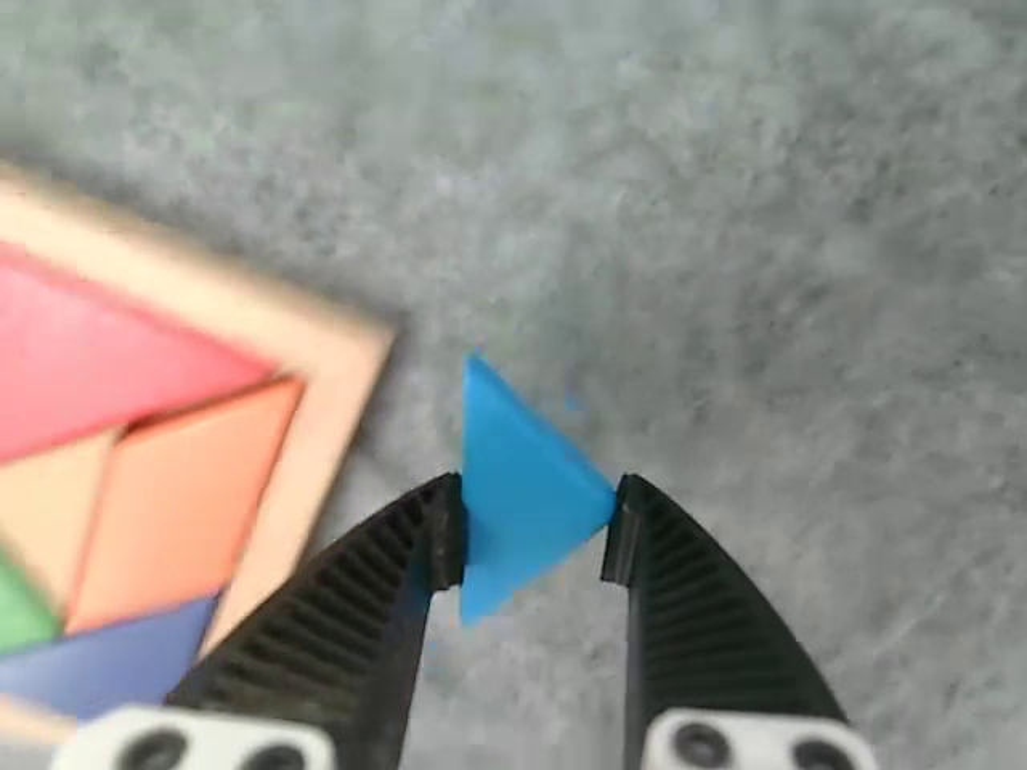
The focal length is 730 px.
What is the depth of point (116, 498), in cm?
12.7
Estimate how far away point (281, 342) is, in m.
0.12
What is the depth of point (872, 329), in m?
0.12
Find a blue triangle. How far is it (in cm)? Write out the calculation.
Position in the image: (536, 498)
Endpoints: (462, 489), (613, 491)
Apparent size = √((613 − 462)² + (491 − 489)²) = 151 px
True size ≈ 2.5 cm
Distance from the camera = focal length × true size / apparent size = 730 × 2.5 / 151 = 12.1 cm
